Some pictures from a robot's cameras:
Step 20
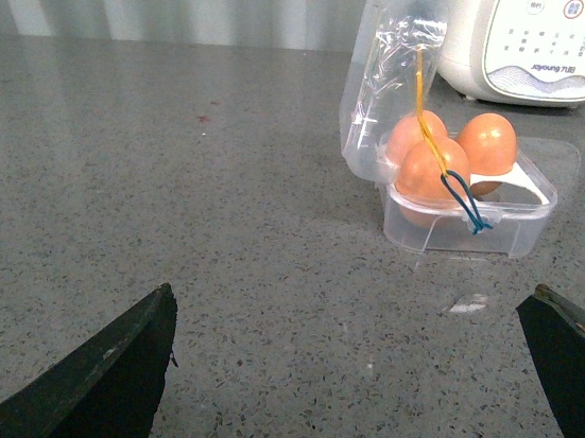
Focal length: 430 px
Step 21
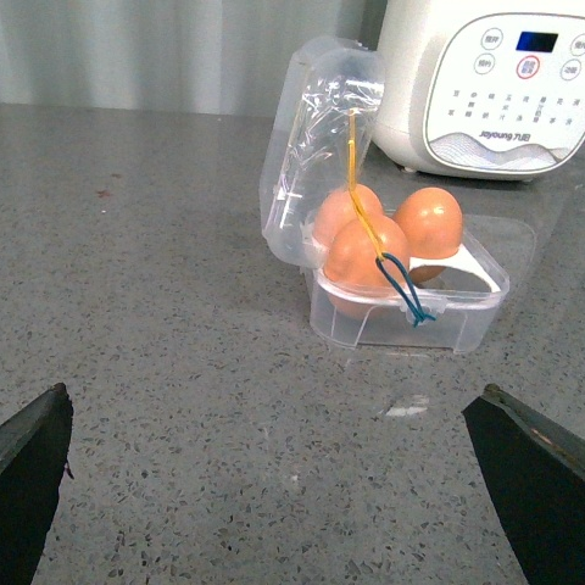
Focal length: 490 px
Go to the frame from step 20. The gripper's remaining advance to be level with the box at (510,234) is 128 mm.
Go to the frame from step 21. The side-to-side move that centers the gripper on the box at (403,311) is 78 mm to the right.
